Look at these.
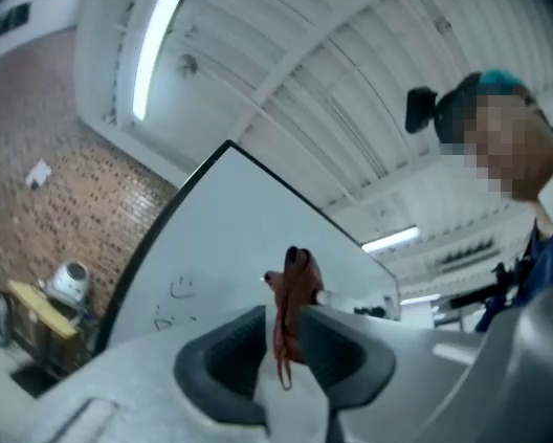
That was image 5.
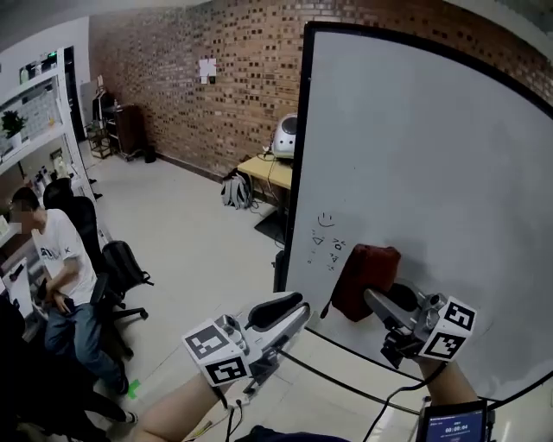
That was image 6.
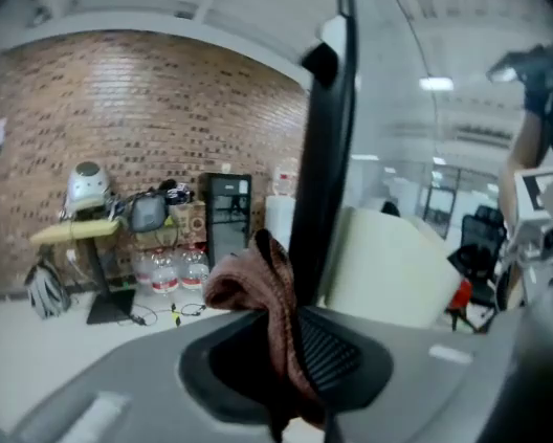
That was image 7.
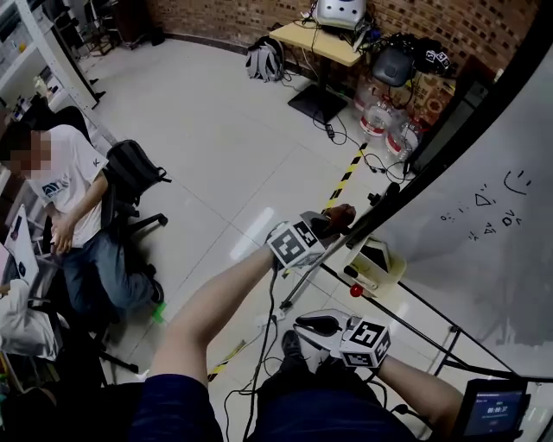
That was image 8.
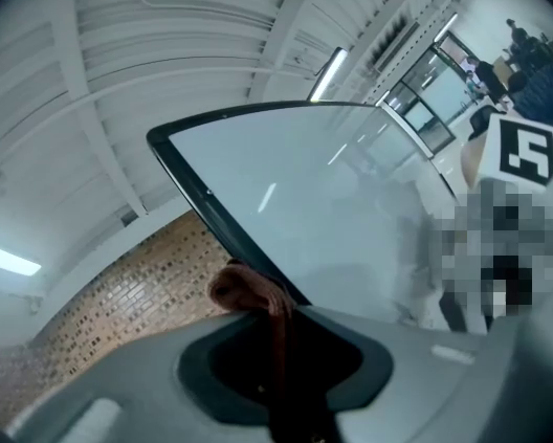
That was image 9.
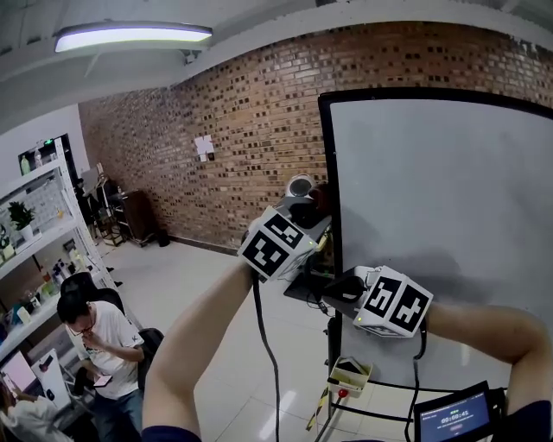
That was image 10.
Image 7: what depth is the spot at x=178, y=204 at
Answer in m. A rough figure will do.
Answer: 1.0
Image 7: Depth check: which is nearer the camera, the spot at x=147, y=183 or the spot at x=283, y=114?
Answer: spot at x=147, y=183
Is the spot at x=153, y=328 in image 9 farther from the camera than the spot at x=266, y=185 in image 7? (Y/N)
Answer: N
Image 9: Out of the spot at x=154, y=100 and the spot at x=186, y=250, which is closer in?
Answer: spot at x=154, y=100
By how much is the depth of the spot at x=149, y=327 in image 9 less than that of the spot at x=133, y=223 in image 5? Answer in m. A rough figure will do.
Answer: 0.3
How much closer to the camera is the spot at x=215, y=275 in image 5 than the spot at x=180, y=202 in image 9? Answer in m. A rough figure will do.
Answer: 1.4
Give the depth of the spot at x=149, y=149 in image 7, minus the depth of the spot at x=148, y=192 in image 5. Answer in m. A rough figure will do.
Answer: -0.4
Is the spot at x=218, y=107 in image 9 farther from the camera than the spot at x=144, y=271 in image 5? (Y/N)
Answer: Y
